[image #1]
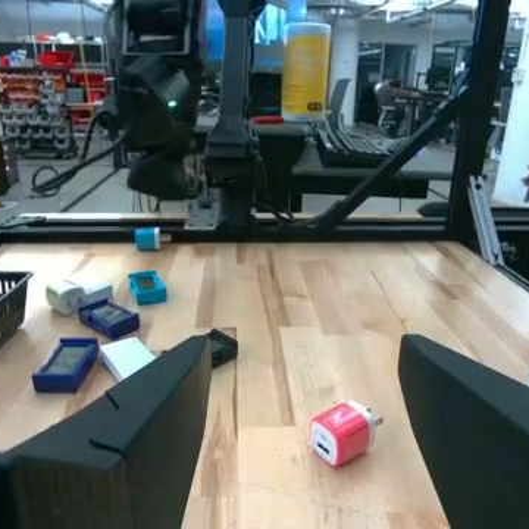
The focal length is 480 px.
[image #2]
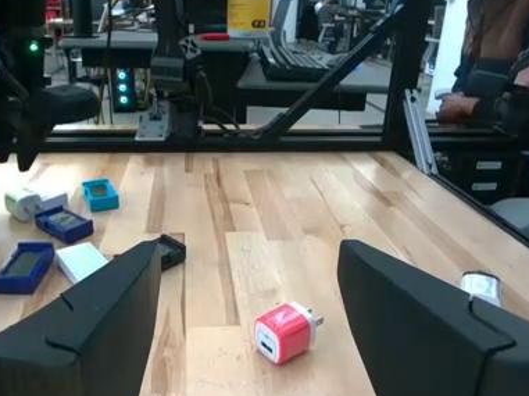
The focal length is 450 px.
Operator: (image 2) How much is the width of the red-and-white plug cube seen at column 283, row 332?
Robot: approximately 4.8 centimeters
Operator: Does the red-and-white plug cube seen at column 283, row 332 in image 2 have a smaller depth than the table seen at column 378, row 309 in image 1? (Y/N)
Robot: Y
